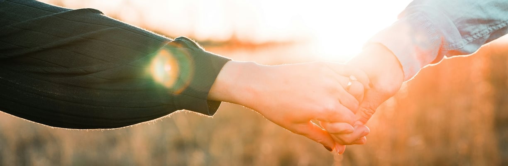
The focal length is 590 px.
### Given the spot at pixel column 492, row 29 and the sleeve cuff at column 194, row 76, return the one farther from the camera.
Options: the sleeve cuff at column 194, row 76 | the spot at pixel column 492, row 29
the spot at pixel column 492, row 29

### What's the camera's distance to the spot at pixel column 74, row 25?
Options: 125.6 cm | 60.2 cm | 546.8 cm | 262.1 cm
60.2 cm

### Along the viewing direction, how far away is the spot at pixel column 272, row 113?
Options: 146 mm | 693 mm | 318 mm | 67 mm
693 mm

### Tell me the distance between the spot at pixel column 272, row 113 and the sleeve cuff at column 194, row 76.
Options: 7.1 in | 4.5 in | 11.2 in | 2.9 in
4.5 in

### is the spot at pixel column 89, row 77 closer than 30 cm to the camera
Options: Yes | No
No

